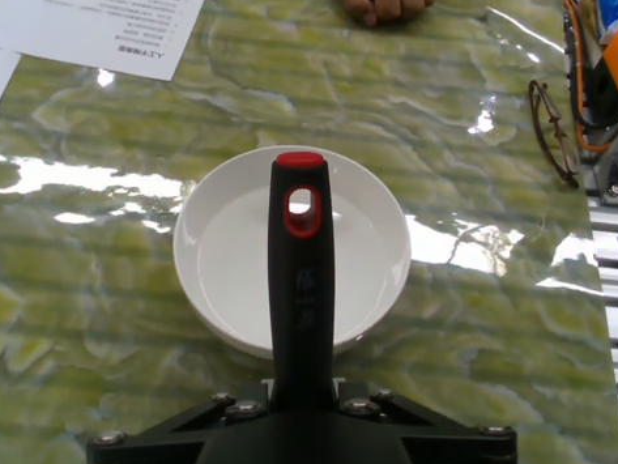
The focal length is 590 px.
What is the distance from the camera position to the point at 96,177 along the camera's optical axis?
1.871ft

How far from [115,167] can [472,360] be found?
1.234 feet

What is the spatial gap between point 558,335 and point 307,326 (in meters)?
0.41

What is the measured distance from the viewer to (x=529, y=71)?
26.53 inches

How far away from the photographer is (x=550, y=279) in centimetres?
54.4

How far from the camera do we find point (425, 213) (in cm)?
57.2

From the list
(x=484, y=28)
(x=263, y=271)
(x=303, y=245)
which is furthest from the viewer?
(x=484, y=28)

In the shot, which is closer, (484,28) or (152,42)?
(152,42)

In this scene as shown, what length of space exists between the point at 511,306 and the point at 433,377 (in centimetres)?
10.1

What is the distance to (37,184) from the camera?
0.56m

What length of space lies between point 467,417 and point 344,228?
0.608 ft

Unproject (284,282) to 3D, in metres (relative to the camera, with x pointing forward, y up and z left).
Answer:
(0.170, -0.015, 0.007)

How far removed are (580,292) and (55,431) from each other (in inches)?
18.09

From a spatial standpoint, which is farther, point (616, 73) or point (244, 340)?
point (616, 73)

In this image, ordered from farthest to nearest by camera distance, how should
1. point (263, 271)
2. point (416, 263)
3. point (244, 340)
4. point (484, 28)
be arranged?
1. point (484, 28)
2. point (416, 263)
3. point (263, 271)
4. point (244, 340)

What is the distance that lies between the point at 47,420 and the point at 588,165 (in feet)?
1.83

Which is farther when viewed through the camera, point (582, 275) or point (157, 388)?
point (582, 275)

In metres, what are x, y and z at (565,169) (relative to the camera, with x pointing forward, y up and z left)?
(0.608, 0.065, -0.264)

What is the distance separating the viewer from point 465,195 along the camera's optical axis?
585 mm

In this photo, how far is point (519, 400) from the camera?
0.49 metres

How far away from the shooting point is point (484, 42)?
0.69 metres

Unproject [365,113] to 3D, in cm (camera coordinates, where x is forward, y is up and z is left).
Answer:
(63.1, 12.8, -6.0)

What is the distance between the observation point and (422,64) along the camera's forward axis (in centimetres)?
67.1
